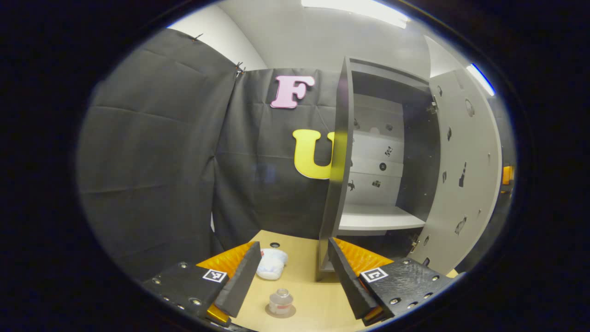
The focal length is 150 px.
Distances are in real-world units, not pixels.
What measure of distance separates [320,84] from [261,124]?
54.6cm

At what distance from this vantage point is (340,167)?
1.478 ft

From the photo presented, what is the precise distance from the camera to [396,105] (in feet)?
2.049

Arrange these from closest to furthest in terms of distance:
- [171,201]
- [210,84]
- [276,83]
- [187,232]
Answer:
[171,201] → [187,232] → [210,84] → [276,83]

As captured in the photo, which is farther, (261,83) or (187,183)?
(261,83)

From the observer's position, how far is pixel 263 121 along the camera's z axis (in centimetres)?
93.3

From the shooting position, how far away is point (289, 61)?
193.9 centimetres

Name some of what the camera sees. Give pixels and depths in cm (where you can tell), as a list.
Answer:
- table (313, 276): 50.1 cm
- cabinet (339, 175)
- small clear bottle (280, 300)

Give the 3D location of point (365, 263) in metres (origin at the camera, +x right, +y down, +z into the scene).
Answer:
(0.057, 0.086, 0.084)

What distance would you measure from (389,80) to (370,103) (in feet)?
0.902

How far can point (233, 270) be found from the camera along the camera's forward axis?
0.082 meters

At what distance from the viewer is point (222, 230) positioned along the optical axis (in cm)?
94.7

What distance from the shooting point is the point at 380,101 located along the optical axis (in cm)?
64.4

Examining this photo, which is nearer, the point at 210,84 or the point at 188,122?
the point at 188,122

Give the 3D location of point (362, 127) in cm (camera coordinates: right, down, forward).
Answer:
(35.0, -24.3, 67.2)

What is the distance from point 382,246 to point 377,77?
858 mm

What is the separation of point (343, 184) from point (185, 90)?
1.027 metres

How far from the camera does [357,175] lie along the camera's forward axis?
0.683 m
